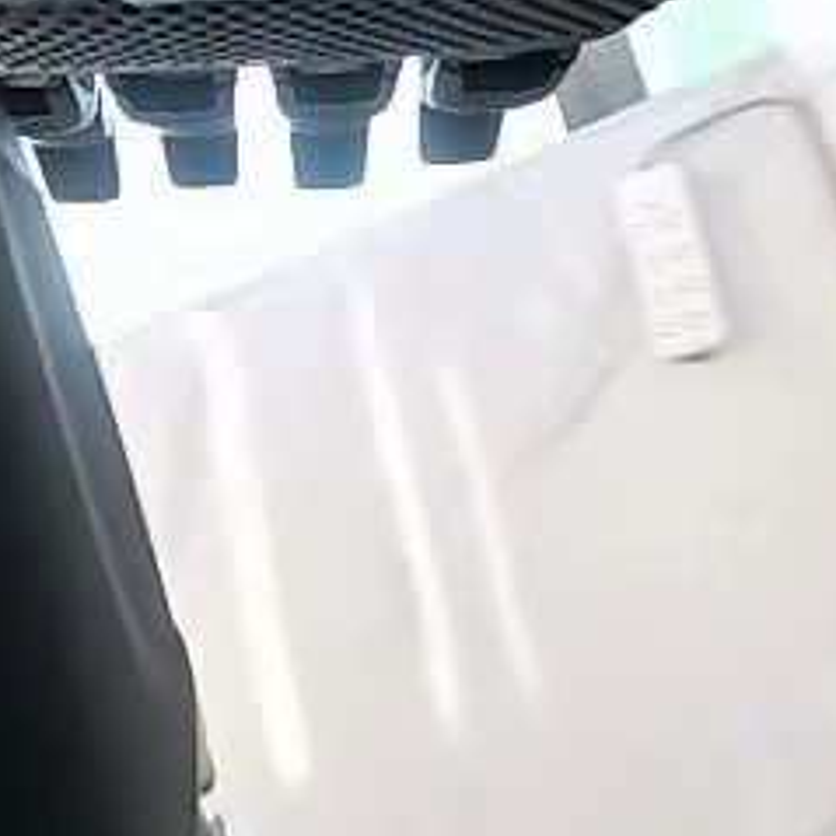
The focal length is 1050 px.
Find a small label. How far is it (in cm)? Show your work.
Pixel: (655, 204)
Edge pixels: (646, 169), (697, 358)
Size in pixels = √((697 - 646)² + (358 - 169)²) = 196 px
True size ≈ 15.8 cm
Distance = focal length × true size / size in pixels = 1050 × 15.8 / 196 = 84.6 cm
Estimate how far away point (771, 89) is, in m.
0.817
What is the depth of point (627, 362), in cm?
80.6
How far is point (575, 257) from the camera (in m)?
0.851
